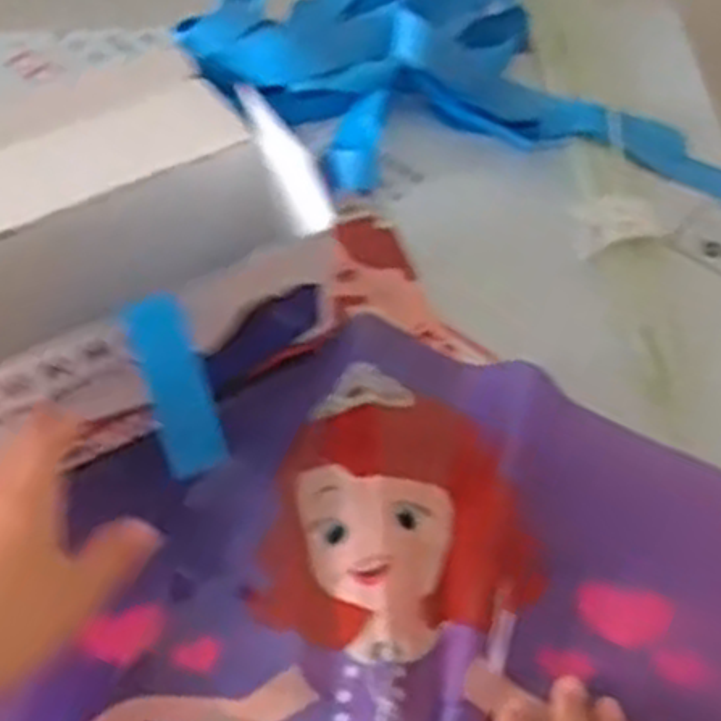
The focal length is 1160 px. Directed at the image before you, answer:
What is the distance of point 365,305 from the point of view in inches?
26.11

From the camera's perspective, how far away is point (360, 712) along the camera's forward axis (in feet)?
1.70

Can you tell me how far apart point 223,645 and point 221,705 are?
0.03 m

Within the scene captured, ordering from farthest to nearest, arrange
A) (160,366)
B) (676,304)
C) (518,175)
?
1. (518,175)
2. (676,304)
3. (160,366)

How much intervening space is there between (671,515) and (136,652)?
0.27 meters

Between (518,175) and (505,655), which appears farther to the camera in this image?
(518,175)

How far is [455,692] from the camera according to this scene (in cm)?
52.0

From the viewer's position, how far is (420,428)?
23.97 inches

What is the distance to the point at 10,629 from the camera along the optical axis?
419mm

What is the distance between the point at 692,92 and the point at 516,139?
0.13 meters

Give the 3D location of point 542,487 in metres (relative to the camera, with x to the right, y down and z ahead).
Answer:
(0.092, 0.064, 0.585)

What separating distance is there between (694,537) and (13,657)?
0.33 m

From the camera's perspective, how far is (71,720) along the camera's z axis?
53.2 centimetres

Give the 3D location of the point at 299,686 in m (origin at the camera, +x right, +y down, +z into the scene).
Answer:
(-0.028, 0.151, 0.534)

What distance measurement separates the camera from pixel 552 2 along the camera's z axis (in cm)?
87.2

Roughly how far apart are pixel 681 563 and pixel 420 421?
0.487 feet

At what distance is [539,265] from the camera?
0.68 meters

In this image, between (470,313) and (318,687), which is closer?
(318,687)

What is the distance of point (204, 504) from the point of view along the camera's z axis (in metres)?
0.60

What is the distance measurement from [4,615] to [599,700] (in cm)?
26.6

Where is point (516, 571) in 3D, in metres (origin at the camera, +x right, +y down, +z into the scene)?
(0.077, 0.104, 0.568)

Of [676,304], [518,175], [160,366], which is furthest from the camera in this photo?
[518,175]

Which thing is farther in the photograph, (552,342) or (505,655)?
(552,342)
